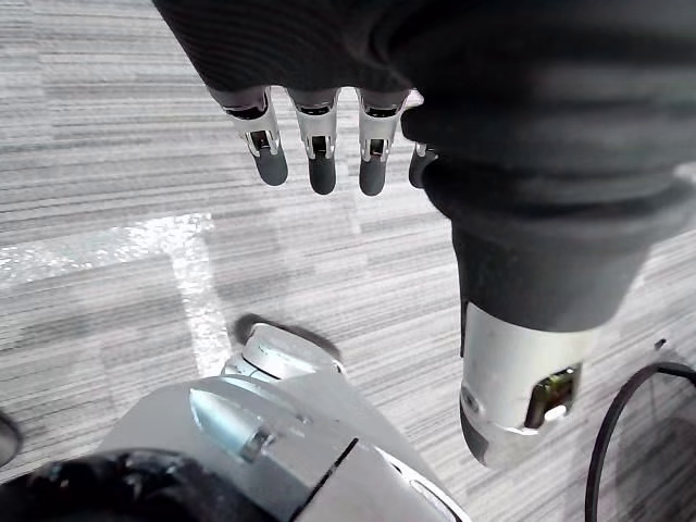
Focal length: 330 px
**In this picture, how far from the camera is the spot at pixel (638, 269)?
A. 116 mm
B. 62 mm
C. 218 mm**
B

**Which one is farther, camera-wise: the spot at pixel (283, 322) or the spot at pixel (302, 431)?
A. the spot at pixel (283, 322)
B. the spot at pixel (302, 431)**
A

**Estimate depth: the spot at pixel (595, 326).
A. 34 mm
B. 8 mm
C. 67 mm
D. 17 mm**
C

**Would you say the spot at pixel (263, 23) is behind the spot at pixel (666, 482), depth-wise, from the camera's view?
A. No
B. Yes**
A

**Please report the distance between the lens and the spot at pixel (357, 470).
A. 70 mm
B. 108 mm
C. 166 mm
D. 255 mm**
C

